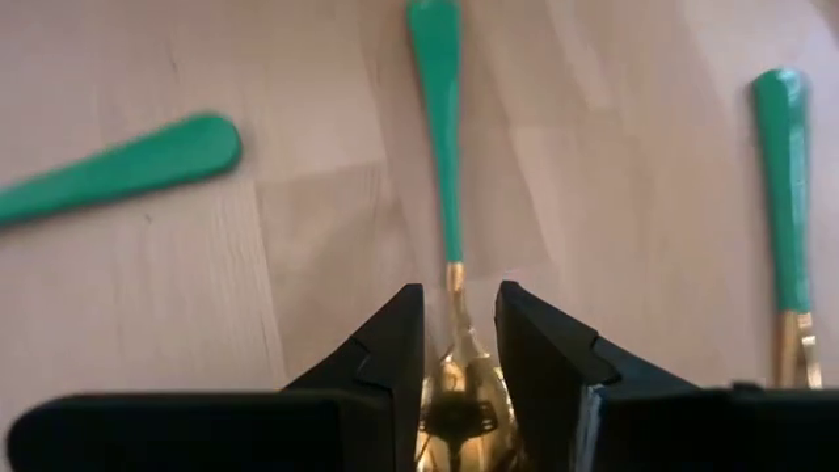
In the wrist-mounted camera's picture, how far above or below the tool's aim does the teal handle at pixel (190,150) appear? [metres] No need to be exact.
up by 0.03 m

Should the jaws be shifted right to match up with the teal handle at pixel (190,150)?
no

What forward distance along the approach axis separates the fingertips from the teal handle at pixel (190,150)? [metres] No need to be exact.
0.05 m

